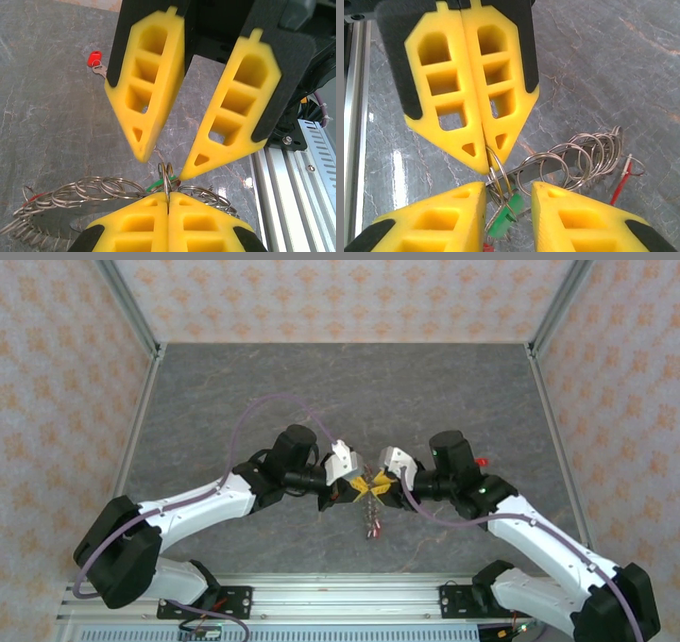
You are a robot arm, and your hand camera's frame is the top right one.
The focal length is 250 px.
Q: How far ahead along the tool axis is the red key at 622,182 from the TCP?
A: Approx. 119 millimetres.
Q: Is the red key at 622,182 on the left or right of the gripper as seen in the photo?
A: From what I can see, right.
